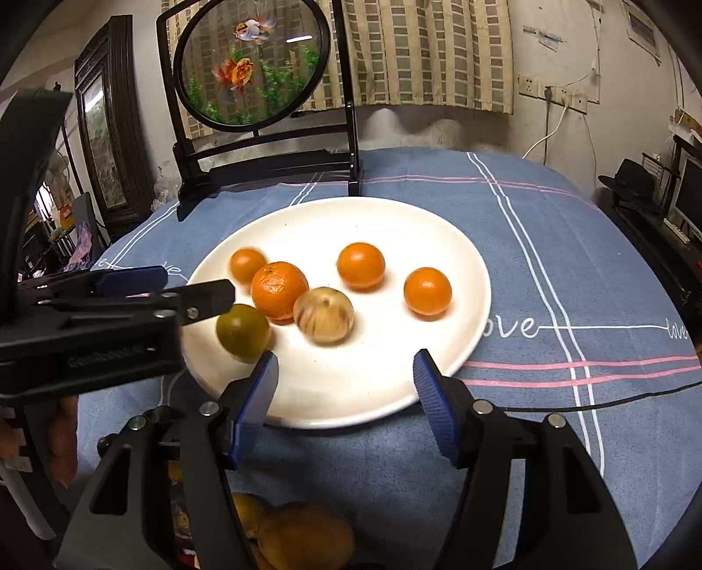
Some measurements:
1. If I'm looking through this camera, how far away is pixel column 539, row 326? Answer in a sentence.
Pixel column 539, row 326 sits 17.0 cm from the camera.
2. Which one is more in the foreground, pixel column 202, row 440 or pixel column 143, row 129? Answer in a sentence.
Of pixel column 202, row 440 and pixel column 143, row 129, the shallower in depth is pixel column 202, row 440.
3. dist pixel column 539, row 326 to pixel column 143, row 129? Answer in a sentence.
As the crow flies, pixel column 539, row 326 to pixel column 143, row 129 is 182.2 cm.
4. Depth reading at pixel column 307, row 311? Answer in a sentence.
Judging by eye, pixel column 307, row 311 is 17.5 cm from the camera.
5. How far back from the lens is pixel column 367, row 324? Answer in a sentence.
The range from the camera to pixel column 367, row 324 is 19.8 cm.
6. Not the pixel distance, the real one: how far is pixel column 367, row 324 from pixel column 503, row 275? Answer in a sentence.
From pixel column 367, row 324 to pixel column 503, row 275 it is 13.4 cm.
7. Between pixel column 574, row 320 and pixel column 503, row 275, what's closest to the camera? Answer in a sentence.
Of pixel column 574, row 320 and pixel column 503, row 275, the shallower in depth is pixel column 574, row 320.
